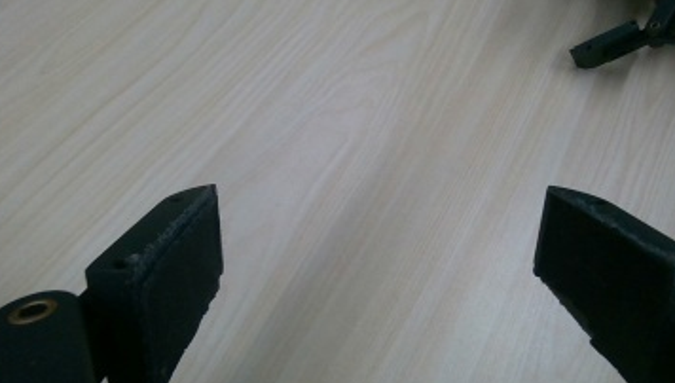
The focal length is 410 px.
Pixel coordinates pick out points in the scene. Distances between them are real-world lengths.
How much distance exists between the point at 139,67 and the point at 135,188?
3.51 inches

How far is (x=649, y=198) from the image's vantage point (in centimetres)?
25.3

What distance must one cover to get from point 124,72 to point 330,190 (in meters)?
0.159

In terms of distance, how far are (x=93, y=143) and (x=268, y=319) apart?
0.492 feet

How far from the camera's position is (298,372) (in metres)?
0.204

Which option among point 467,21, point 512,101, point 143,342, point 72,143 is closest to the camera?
point 143,342

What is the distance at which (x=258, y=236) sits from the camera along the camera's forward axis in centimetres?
23.0

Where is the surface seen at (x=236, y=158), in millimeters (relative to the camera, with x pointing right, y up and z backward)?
(-61, 20, -248)

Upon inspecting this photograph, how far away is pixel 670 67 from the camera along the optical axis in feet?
0.978

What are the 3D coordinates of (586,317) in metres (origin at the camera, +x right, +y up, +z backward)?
(0.050, -0.025, -0.082)

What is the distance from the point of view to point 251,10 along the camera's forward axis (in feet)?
0.976

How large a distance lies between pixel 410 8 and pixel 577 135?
151 mm

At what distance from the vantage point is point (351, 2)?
0.307 meters

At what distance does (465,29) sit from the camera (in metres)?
0.304

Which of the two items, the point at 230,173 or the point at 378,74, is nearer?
the point at 230,173

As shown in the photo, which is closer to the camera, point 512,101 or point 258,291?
point 258,291

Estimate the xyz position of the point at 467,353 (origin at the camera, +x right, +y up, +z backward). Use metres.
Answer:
(0.067, -0.083, -0.212)

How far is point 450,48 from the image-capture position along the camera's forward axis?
295mm

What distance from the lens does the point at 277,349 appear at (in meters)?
0.208

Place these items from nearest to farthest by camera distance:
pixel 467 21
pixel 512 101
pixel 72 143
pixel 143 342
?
pixel 143 342
pixel 72 143
pixel 512 101
pixel 467 21

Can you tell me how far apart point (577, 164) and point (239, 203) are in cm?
21.3

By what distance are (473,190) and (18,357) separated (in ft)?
0.764

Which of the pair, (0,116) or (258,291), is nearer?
(258,291)
